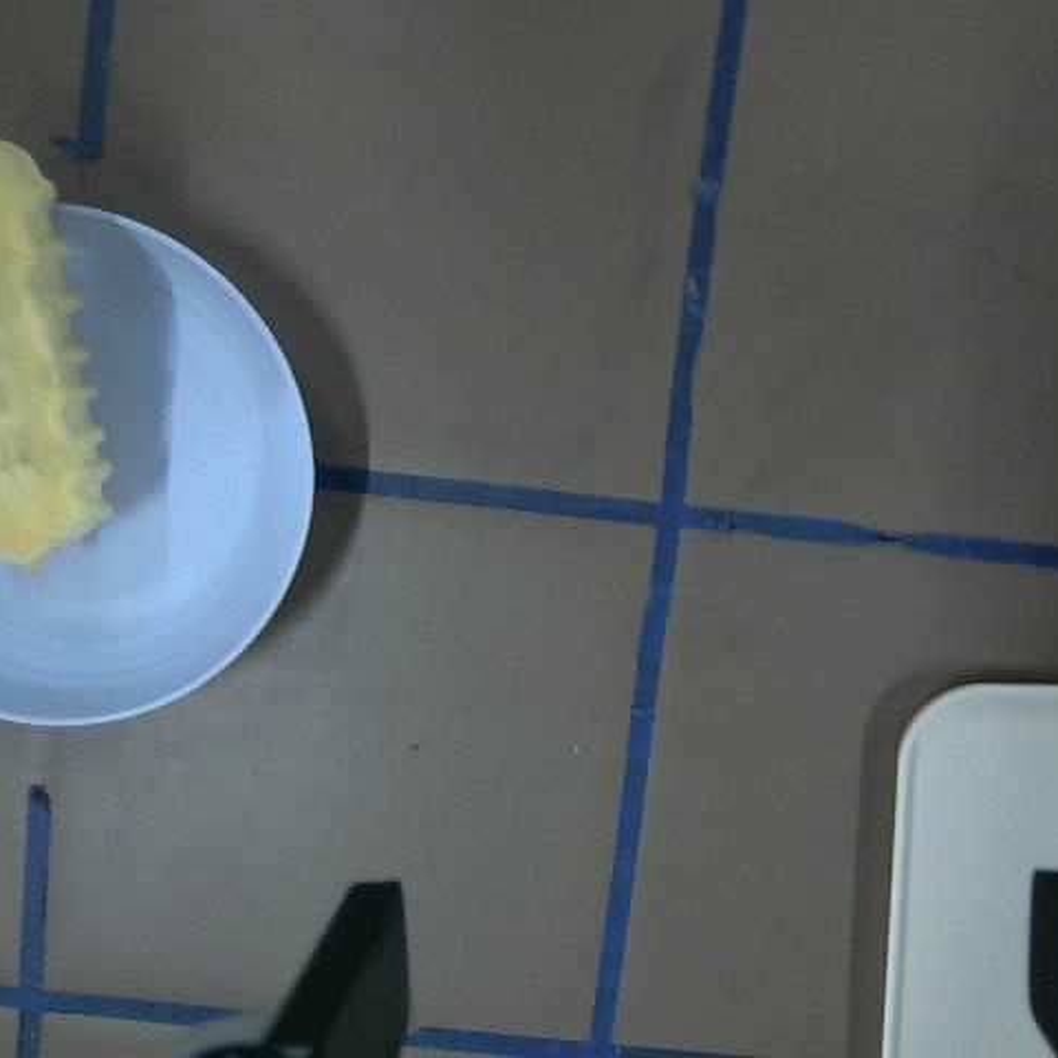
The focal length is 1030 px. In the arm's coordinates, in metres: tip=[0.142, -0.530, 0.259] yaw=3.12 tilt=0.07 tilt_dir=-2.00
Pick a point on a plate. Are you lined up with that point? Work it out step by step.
Plate: pixel (148, 605)
Going straight down, the gripper lands at: (648, 642)
Error right in the image ≈ -0.202 m
Error up in the image ≈ 0.020 m
Image right, in the arm's axes = (cos(yaw), sin(yaw)) = (cos(3.12), sin(3.12)) = (-1.000, 0.022)
Image up, in the arm's axes = (-sin(yaw), cos(yaw)) = (-0.022, -1.000)
Move = error right * image right + error up * image up = -0.202 * (-1.000, 0.022) + 0.020 * (-0.022, -1.000) = (0.202, -0.024) m
Goal = tip + move = (0.142, -0.530) + (0.202, -0.024) = (0.344, -0.554) m
Length of the move = sqrt(0.202^2 + (-0.024)^2) = 0.203 m
Lined up (within 0.02 m)? 0.203 >= 0.02, so no
